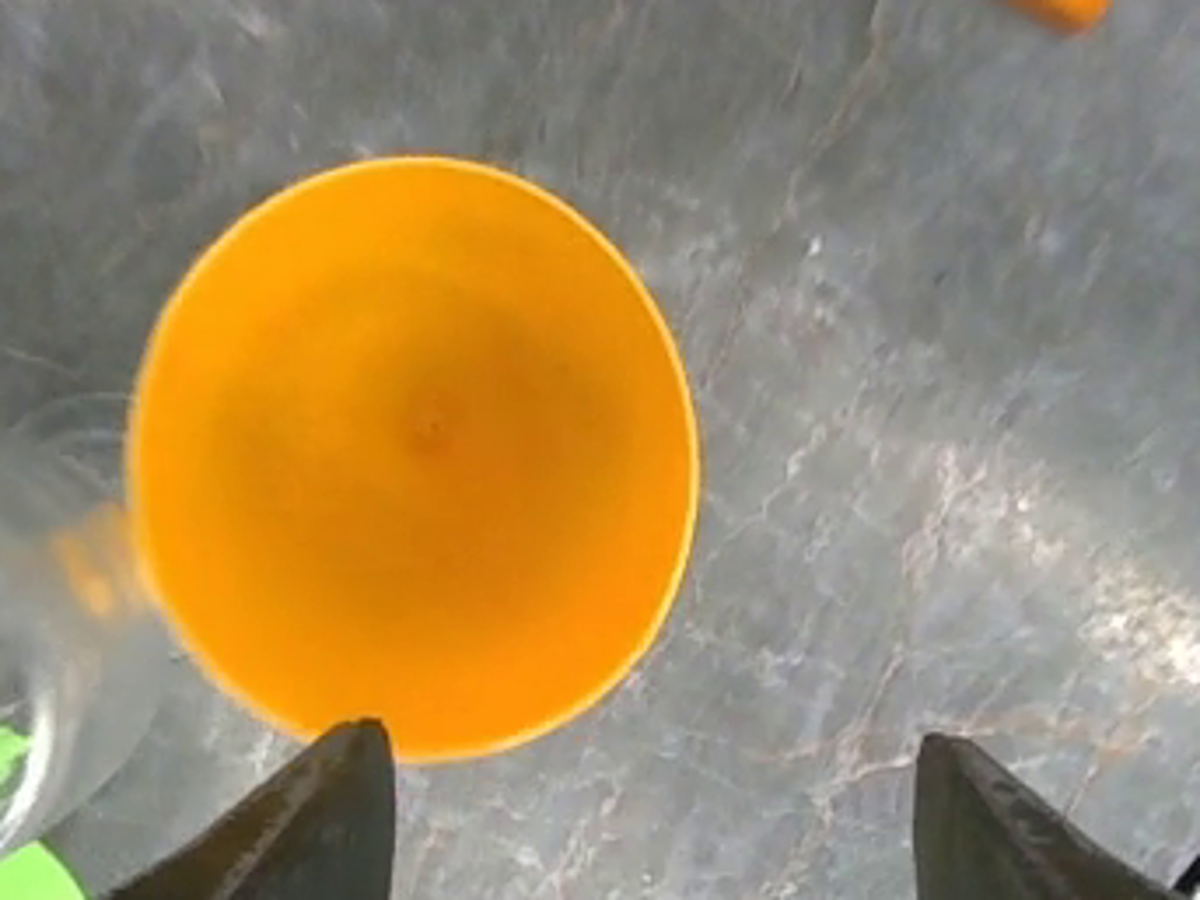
I'm curious how wide the orange cup is. Roughly is fine. 8 centimetres.
distance from camera to the orange cup? Roughly is fine. 35 centimetres.
